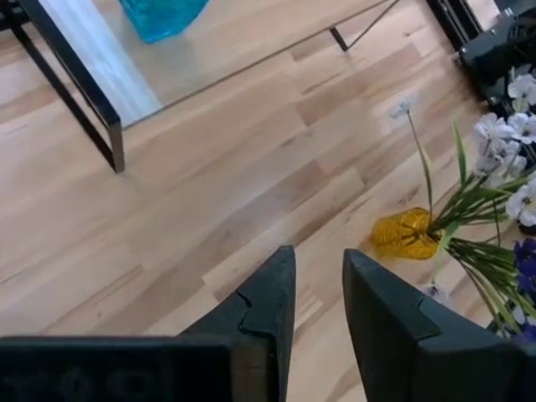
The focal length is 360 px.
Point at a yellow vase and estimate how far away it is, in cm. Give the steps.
Position in the image: (401, 239)
Endpoints: (396, 215), (408, 258)
Size in the image = √((408 - 396)² + (258 - 215)²) = 45 px
True size ≈ 6.3 cm
Distance = focal length × true size / size in the image = 360 × 6.3 / 45 = 50.4 cm
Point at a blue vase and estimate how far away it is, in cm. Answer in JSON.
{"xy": [160, 17], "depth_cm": 29.2}
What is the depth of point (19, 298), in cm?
37.5
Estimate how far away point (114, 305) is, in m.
0.408
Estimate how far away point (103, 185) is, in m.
0.422
